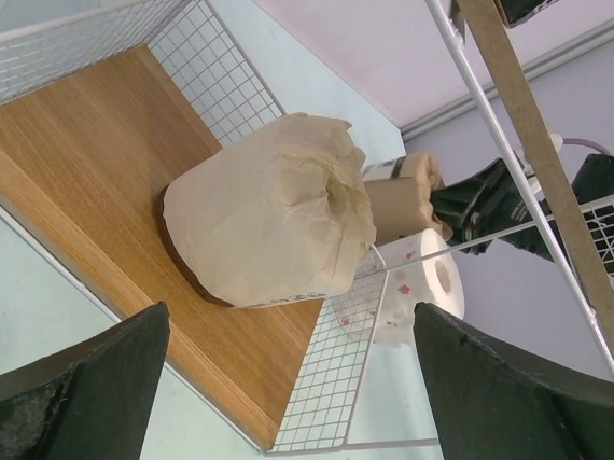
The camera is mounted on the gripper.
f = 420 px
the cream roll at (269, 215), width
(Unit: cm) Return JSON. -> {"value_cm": 14.0}
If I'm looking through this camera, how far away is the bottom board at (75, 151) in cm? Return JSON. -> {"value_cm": 26.8}
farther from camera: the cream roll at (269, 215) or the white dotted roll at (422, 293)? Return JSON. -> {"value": "white dotted roll"}
